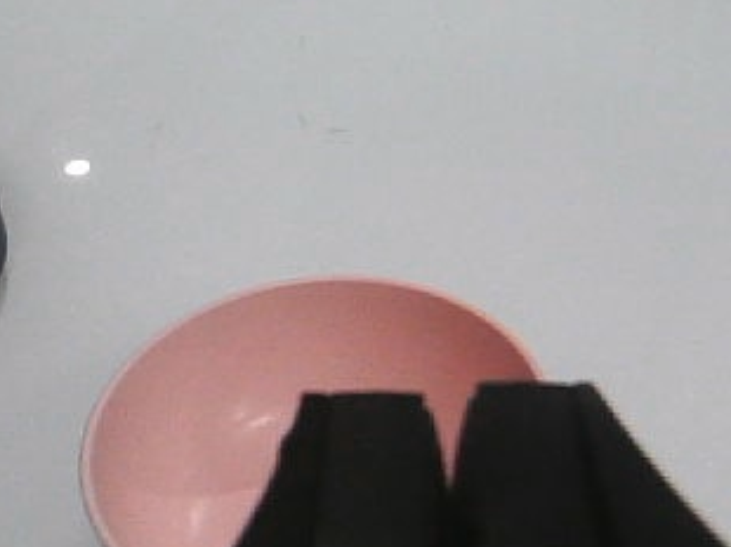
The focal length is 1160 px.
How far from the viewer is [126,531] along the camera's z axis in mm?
327

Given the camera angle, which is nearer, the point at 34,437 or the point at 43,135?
the point at 34,437

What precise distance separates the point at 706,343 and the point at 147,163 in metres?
0.276

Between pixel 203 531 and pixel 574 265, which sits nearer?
pixel 203 531

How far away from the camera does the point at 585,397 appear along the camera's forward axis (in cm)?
11.1

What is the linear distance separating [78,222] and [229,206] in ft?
0.218

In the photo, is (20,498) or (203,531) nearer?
(203,531)

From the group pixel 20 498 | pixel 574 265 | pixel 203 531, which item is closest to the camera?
pixel 203 531

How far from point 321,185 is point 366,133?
5.1 cm

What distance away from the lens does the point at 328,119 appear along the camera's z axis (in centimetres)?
59.2

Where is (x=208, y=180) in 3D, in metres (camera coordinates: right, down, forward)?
(-0.074, -0.044, 0.551)

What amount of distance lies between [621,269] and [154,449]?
0.715ft

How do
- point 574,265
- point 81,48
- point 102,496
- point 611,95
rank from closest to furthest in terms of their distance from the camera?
1. point 102,496
2. point 574,265
3. point 611,95
4. point 81,48

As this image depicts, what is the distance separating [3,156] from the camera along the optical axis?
574mm

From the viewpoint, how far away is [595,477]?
0.317ft

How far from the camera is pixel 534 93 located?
0.607m

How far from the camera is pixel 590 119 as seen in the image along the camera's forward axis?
0.582 m

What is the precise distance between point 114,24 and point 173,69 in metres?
0.074

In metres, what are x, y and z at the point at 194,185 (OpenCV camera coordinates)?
(-0.080, -0.042, 0.548)

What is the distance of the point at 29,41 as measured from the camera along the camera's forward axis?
0.680m

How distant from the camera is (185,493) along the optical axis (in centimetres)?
36.3

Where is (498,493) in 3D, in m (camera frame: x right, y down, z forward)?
(0.011, 0.018, 0.097)

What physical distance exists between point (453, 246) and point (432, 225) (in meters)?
0.019
